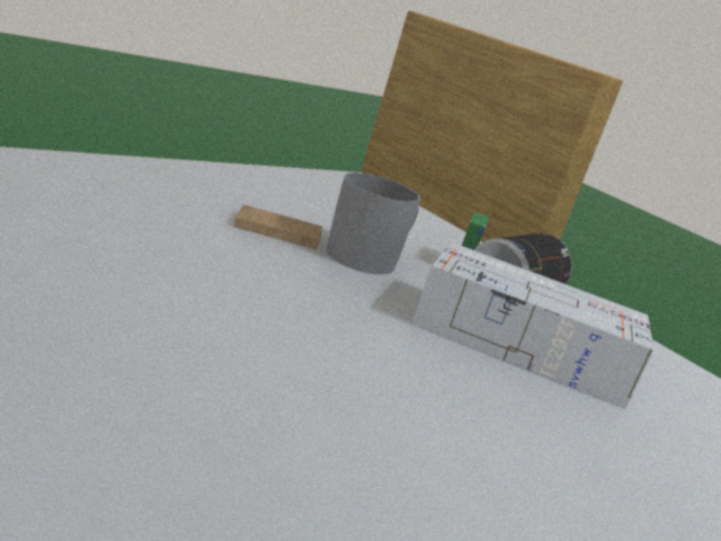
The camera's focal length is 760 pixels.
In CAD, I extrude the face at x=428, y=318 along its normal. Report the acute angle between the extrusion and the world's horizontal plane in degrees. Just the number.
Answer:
0
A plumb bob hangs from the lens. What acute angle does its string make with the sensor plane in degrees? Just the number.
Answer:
20
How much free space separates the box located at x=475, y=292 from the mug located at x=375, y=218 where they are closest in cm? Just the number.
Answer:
5.2
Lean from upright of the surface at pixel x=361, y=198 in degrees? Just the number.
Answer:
0
